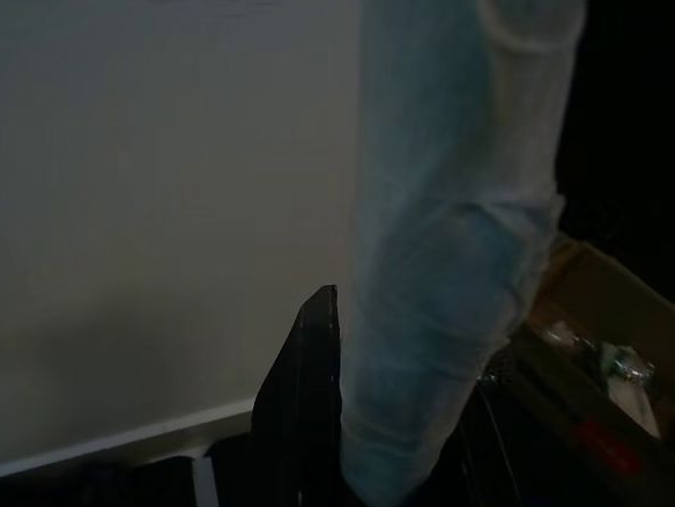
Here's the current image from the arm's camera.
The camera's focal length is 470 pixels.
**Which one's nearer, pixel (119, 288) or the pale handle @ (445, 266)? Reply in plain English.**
Of pixel (119, 288) and the pale handle @ (445, 266), the shallower in depth is the pale handle @ (445, 266).

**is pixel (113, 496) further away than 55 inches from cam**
no

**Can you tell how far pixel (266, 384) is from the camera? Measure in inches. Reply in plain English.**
From the viewpoint of this photo, pixel (266, 384) is 3.1 inches away.

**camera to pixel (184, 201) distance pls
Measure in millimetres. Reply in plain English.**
The estimated depth of pixel (184, 201) from the camera is 370 millimetres.

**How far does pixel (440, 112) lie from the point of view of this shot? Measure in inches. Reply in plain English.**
From the viewpoint of this photo, pixel (440, 112) is 2.9 inches away.

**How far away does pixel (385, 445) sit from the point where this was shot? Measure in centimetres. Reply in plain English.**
The camera sees pixel (385, 445) at a depth of 6.1 centimetres.

